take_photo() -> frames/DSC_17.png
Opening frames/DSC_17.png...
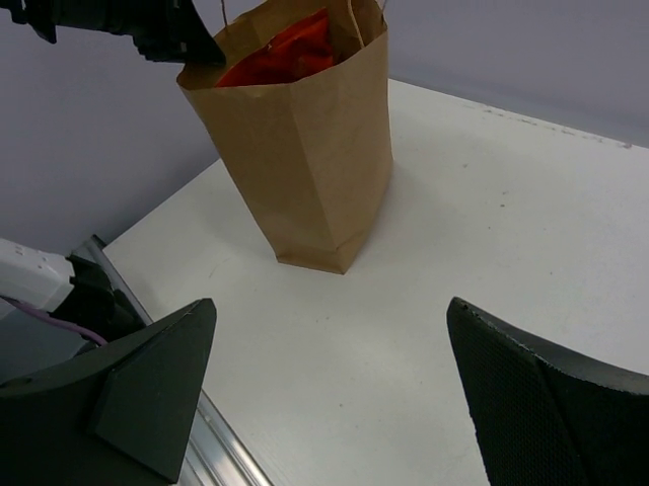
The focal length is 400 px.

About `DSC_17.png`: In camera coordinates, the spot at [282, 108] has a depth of 39 centimeters.
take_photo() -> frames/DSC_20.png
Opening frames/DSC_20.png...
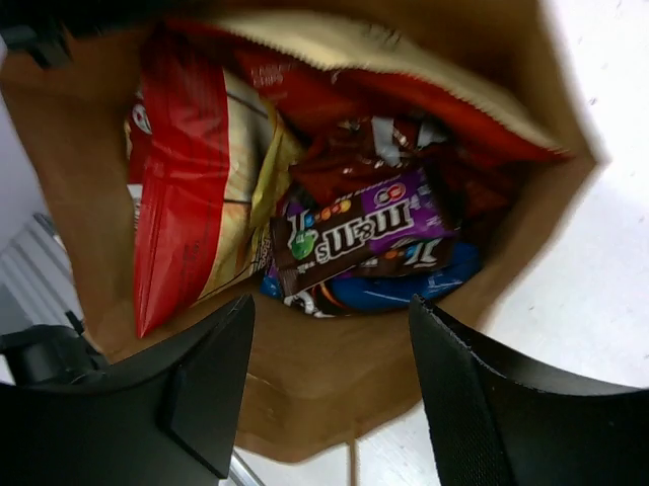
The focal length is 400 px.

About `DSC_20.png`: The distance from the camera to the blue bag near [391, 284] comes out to 25 centimeters.
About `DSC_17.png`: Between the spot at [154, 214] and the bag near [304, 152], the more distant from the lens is the spot at [154, 214].
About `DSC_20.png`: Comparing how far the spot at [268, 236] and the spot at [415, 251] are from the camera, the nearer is the spot at [415, 251].
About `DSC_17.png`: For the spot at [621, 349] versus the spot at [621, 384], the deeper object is the spot at [621, 349].
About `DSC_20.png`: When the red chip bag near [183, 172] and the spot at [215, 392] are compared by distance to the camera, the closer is the spot at [215, 392].
